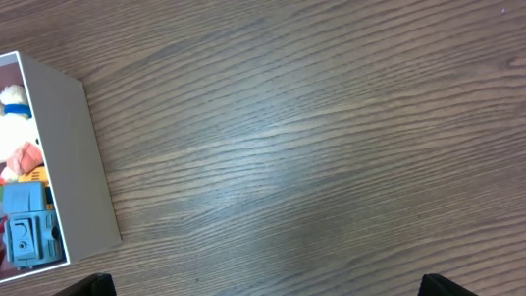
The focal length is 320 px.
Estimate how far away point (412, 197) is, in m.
0.34
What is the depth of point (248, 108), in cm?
35.5
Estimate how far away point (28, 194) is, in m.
0.29
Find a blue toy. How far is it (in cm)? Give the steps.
Pixel: (31, 226)
Edges: (22, 183), (37, 264)
Apparent size = sqrt((37 - 22)^2 + (264 - 183)^2) = 82 px
True size: about 7.7 cm
Depth = focal length * true size / apparent size = 320 * 7.7 / 82 = 30.0 cm
